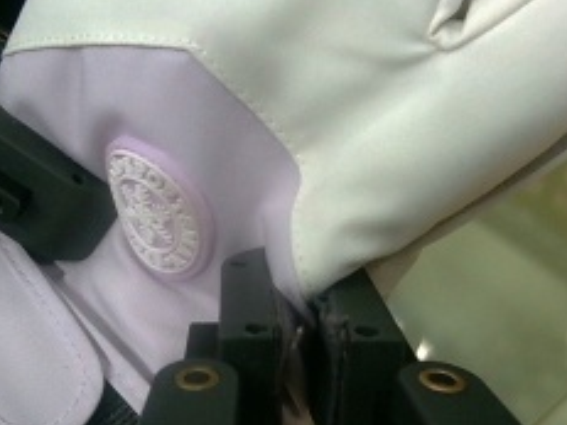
1. After rotating this photo by 360 degrees, is the glove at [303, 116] to the left or right of the round embossed badge?
right
2. Turn the image a quarter turn anticlockwise: which of the glove or the round embossed badge is then nearer the left-hand edge?
the glove
3. After mirroring the image horizontally, which of the two has the larger x coordinate, the round embossed badge or the glove?
the round embossed badge
